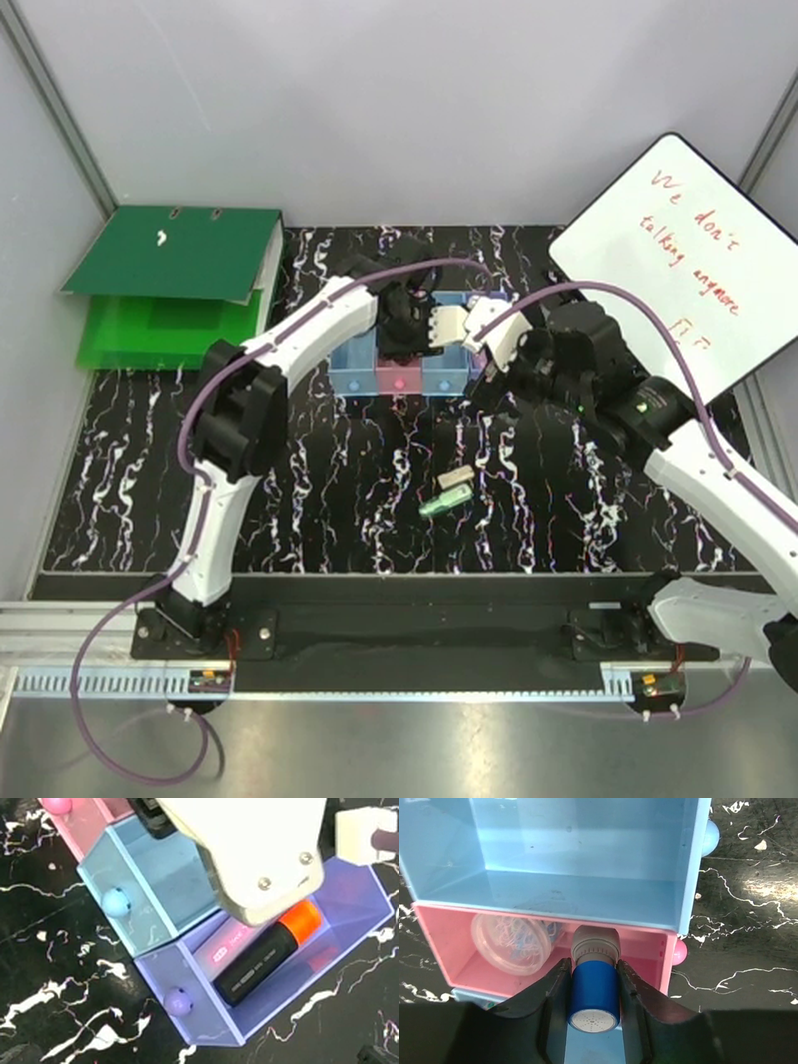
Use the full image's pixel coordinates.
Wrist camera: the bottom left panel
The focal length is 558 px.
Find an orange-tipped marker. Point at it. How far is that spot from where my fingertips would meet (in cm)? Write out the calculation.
Where the fingertips would meet: at (194, 1060), depth ~ 14.9 cm
Orange-tipped marker: at (263, 956), depth ~ 41.9 cm
Forward = object depth - fingertip depth = 41.9 - 14.9 = 27.0 cm
Right of the fingertips ~ 4.8 cm
Down from the fingertips ~ -4.2 cm
Total distance = sqrt(forward**2 + right**2 + down**2) = sqrt(27.0**2 + 4.8**2 + (-4.2)**2) = 27.7 cm
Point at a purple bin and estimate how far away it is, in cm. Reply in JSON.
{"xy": [276, 991], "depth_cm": 41.2}
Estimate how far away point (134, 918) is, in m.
0.34
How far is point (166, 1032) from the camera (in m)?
0.40
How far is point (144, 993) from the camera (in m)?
0.40
